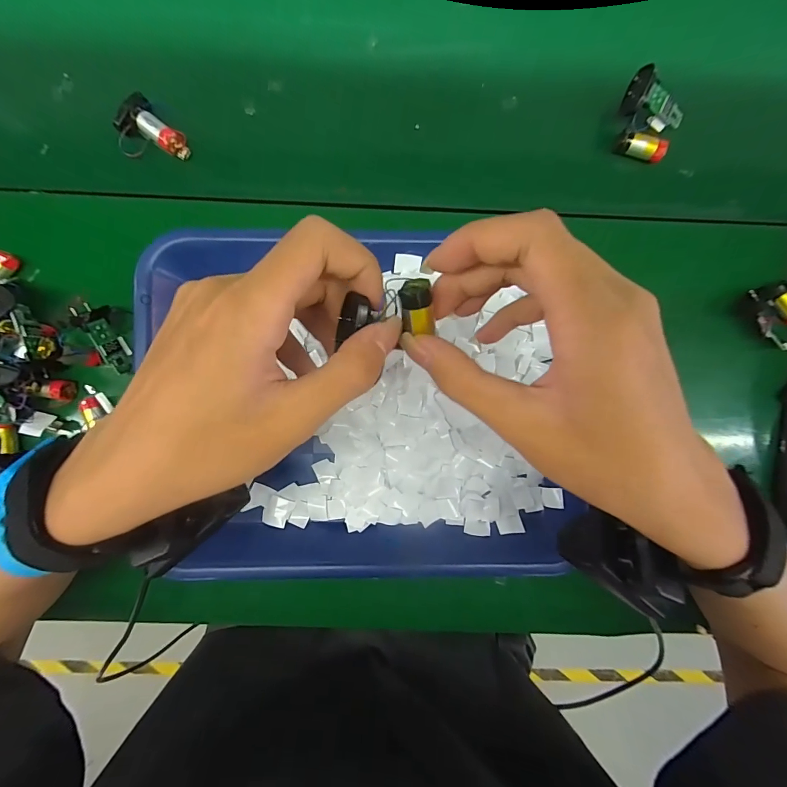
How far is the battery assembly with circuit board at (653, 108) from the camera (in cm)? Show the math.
Edges: (654, 64), (617, 153)
Physical size ≈ 7.7 cm
Size in pixels = √((654 − 617)² + (153 − 64)²) = 96 px
Focal length ≈ 380 px
Distance from the camera = focal length × physical size / size in pixels = 380 × 7.7 / 96 = 30.5 cm
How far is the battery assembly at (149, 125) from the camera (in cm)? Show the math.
Edges: (124, 100), (188, 160)
Physical size ≈ 7.0 cm
Size in pixels = √((188 − 124)² + (160 − 100)²) = 88 px
Distance from the camera = focal length × physical size / size in pixels = 380 × 7.0 / 88 = 30.2 cm
